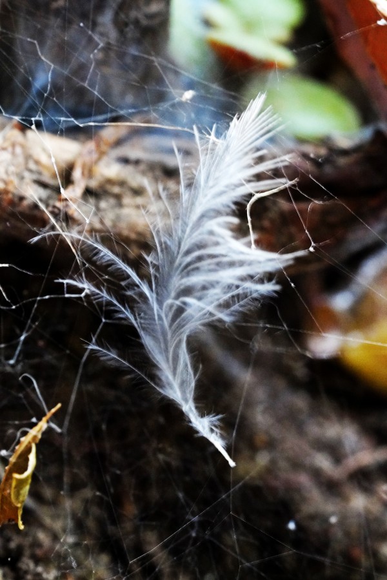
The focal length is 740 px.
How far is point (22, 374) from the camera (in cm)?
9.4
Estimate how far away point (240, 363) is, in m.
0.11
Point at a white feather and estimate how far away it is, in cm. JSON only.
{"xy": [198, 261], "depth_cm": 8.8}
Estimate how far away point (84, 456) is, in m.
0.09
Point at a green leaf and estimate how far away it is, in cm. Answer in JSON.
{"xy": [306, 106], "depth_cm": 10.7}
